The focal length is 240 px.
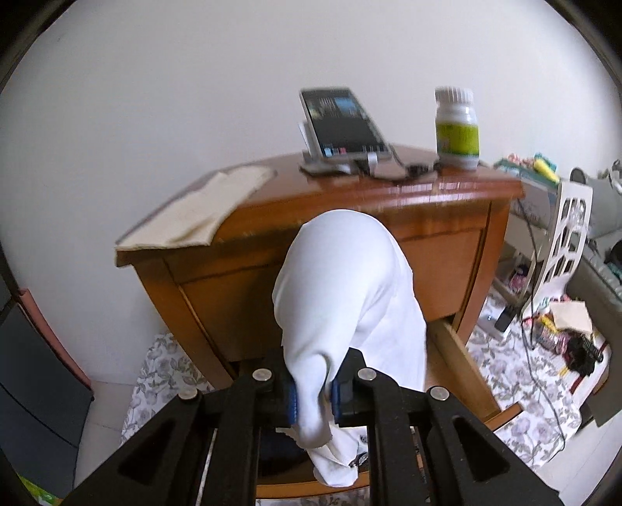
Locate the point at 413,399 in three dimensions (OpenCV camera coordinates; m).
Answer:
(0.036, 0.046, 0.068)

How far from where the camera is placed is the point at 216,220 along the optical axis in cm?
16.6

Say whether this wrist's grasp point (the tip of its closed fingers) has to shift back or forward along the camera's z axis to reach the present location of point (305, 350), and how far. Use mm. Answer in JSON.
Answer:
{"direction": "back", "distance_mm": 52}

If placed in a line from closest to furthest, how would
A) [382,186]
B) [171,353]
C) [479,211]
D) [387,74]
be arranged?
[382,186] → [479,211] → [387,74] → [171,353]

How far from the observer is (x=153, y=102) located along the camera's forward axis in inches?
15.75

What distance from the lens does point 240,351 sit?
0.312 meters

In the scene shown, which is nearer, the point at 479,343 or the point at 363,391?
the point at 363,391

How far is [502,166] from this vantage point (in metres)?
0.530

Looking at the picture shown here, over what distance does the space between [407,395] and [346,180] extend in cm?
18.7

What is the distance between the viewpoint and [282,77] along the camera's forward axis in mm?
425

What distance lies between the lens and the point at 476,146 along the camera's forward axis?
210 mm

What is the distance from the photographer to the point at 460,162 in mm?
223

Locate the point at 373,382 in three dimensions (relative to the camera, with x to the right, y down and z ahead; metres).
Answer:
(0.022, 0.040, 0.074)

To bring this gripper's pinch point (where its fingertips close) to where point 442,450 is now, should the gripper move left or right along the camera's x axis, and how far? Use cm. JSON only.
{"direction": "right", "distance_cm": 3.6}

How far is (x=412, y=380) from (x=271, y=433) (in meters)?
0.239

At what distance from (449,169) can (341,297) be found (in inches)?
9.13

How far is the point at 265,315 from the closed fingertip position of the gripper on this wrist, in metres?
0.161

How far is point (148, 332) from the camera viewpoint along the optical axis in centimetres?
78.6

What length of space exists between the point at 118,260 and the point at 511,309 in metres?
0.820

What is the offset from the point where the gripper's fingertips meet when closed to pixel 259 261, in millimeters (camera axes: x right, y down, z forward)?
(-50, -41, 108)

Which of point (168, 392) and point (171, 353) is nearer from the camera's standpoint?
point (168, 392)

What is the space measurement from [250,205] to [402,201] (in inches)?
5.12

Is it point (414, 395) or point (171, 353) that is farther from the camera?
point (171, 353)

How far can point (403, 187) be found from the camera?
0.190m

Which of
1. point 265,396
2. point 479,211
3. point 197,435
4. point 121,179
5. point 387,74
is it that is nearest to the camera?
point 197,435

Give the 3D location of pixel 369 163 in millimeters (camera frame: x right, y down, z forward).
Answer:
(58, -101, 211)

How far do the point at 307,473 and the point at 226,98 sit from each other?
74.4 cm
